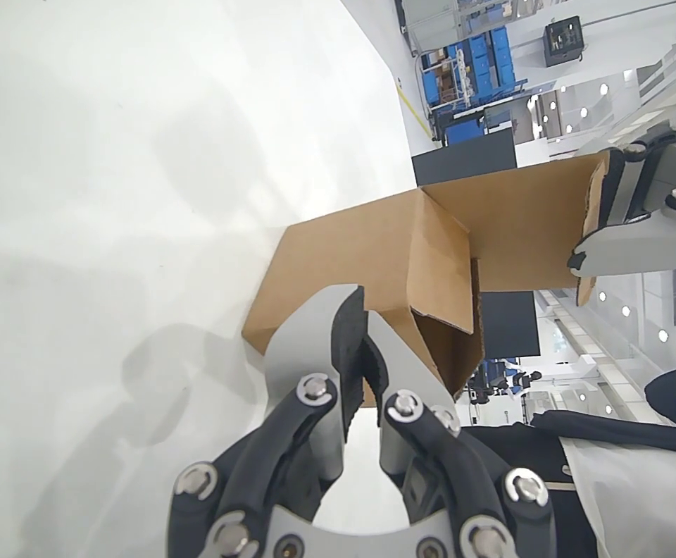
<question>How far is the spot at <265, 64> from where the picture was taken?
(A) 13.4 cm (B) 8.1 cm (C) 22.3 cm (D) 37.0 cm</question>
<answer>C</answer>
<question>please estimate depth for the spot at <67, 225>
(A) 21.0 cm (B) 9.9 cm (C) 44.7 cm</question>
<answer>B</answer>
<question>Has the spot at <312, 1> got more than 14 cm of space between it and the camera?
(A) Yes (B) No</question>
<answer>A</answer>
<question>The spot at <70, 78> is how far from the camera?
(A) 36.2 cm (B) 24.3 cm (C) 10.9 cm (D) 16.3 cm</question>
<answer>C</answer>
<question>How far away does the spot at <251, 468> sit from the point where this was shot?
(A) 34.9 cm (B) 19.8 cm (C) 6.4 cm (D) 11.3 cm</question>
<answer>C</answer>
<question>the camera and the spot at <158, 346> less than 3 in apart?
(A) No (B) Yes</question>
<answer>A</answer>
